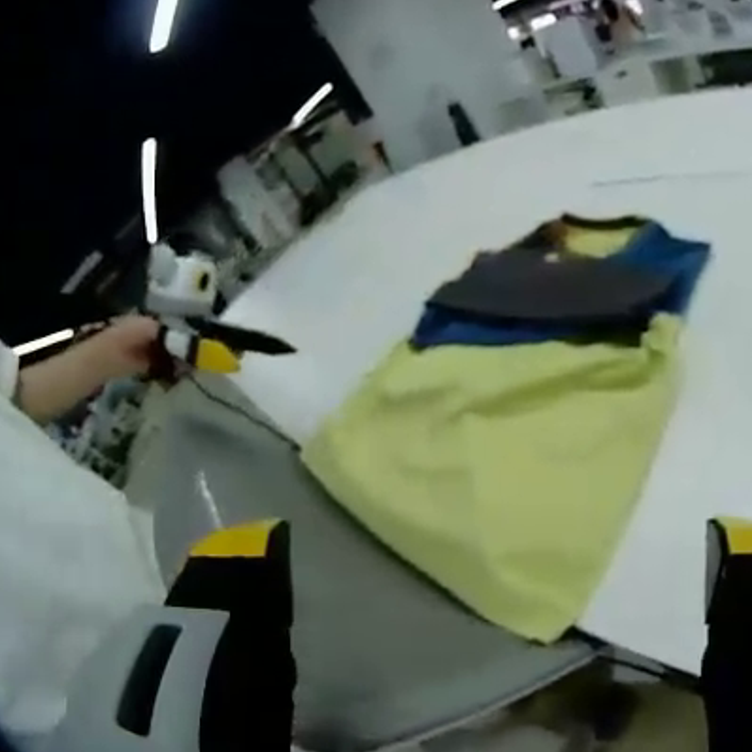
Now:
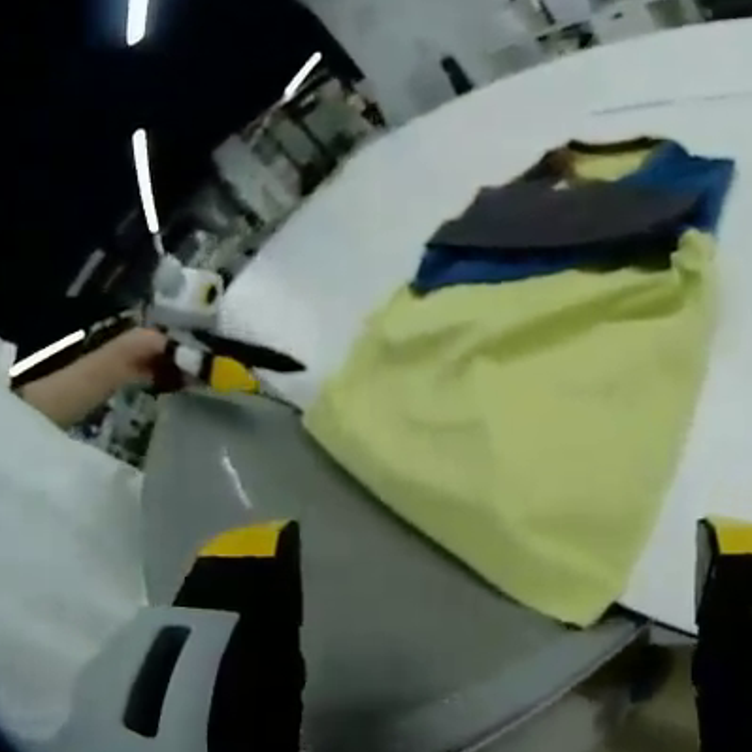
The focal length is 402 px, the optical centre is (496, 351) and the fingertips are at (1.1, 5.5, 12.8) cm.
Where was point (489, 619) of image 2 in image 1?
[465, 638]
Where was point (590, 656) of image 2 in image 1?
[551, 667]
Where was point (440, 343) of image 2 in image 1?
[433, 399]
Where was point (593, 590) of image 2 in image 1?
[555, 614]
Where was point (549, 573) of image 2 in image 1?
[520, 601]
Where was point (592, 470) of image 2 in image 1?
[561, 518]
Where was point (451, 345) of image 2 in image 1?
[444, 401]
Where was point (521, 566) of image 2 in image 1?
[496, 594]
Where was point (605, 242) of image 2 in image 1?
[587, 318]
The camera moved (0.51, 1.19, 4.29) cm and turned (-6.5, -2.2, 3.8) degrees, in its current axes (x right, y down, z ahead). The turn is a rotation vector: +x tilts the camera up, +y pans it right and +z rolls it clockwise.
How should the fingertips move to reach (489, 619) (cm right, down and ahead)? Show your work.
Match in image 1: (465, 638)
Lens distortion: too large to triangulate
Depth by eye: about 17.6 cm
Right of the camera: about -0.4 cm
Down from the camera: about 14.0 cm
From the fingertips = (right, down, depth) - fingertips = (-0.4, 14.0, 17.6) - (1.1, 5.5, 12.8) = (-1.5, 8.5, 4.8) cm
Between the fingers? no
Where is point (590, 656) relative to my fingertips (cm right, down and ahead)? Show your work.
Match in image 1: (551, 667)
Lens distortion: too large to triangulate
Depth by eye: about 13.5 cm
Right of the camera: about 4.2 cm
Down from the camera: about 13.4 cm
From the fingertips = (right, down, depth) - fingertips = (4.2, 13.4, 13.5) - (1.1, 5.5, 12.8) = (3.1, 7.9, 0.7) cm
Between the fingers? no
